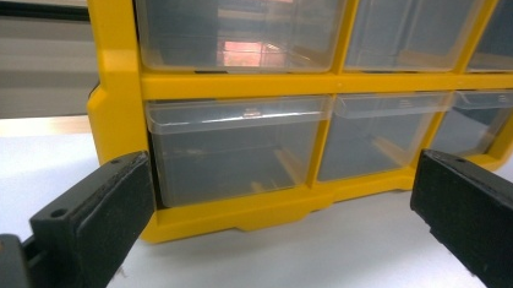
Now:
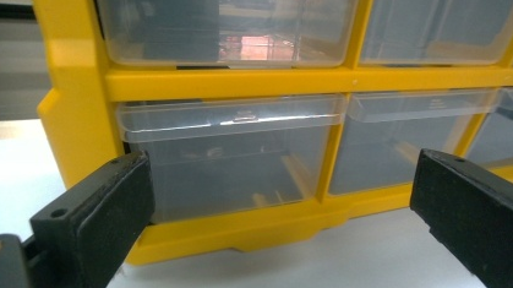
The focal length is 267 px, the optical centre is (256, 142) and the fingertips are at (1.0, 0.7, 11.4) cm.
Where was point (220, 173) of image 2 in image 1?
[226, 162]
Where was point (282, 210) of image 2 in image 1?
[277, 194]
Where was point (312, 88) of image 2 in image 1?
[305, 90]
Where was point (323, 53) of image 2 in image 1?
[310, 59]
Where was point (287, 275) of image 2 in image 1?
[283, 249]
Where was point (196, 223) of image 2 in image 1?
[204, 207]
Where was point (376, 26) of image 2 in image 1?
[356, 38]
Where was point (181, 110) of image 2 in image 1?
[200, 107]
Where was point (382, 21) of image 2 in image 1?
[361, 34]
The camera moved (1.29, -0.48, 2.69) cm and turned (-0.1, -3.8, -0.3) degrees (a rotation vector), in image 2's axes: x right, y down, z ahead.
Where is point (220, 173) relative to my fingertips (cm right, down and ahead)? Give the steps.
Same point in image 1: (226, 162)
Lens distortion: small
With the camera's turn undone = (226, 162) rotated by (0.1, 3.8, 0.3) degrees = (244, 161)
Shift in x = 244 − 220 = 24 px
Pixels from centre = 244 − 256 = -12 px
Depth = (focal length × move right − pixels from centre × move ahead) ÷ shift = (267 × 1.29 − (-12) × 2.69) ÷ 24 = (344.43 − (-32.28)) ÷ 24 = 376.71 ÷ 24 = 15.7 cm
Right of the camera = (x − centre x) × depth ÷ focal length = (220 − 256) × 15.7 ÷ 267 = -2.1 cm
Down from the camera = (y − centre y) × depth ÷ focal length = (173 − 142) × 15.7 ÷ 267 = 1.8 cm
From the fingertips = (right, down, depth) − fingertips = (-2.1, 1.8, 15.7) − (1.0, 0.7, 11.4) = (-3.1, 1.1, 4.3) cm
Between the fingers? no
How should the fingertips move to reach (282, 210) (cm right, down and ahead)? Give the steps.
Same point in image 1: (277, 194)
Lens distortion: small
With the camera's turn undone = (277, 194) rotated by (0.1, 3.8, 0.3) degrees = (295, 194)
Shift in y = 194 − 210 = -16 px
Pixels from centre = 194 − 142 = 52 px
Depth = (focal length × move down − pixels from centre × move ahead) ÷ shift = (267 × (-0.48) − 52 × 2.69) ÷ (-16) = (-128.16 − 139.88) ÷ (-16) = -268.04 ÷ (-16) = 16.8 cm
Right of the camera = (x − centre x) × depth ÷ focal length = (282 − 256) × 16.8 ÷ 267 = 1.6 cm
Down from the camera = (y − centre y) × depth ÷ focal length = (210 − 142) × 16.8 ÷ 267 = 4.3 cm
From the fingertips = (right, down, depth) − fingertips = (1.6, 4.3, 16.8) − (1.0, 0.7, 11.4) = (0.6, 3.6, 5.4) cm
Between the fingers? no
